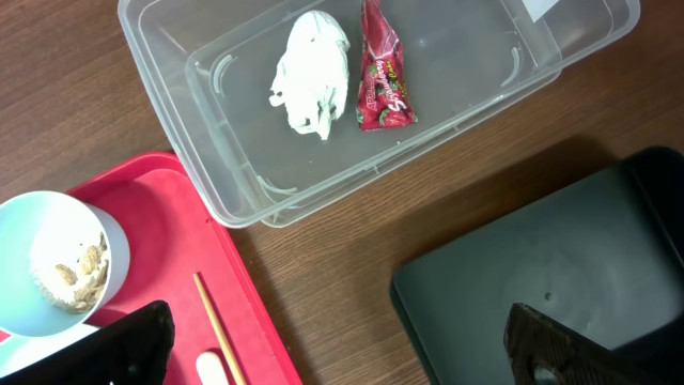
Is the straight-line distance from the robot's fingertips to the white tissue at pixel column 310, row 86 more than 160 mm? yes
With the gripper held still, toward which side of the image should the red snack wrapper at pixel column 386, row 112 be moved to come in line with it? left
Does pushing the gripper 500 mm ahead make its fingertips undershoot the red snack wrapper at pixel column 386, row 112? no
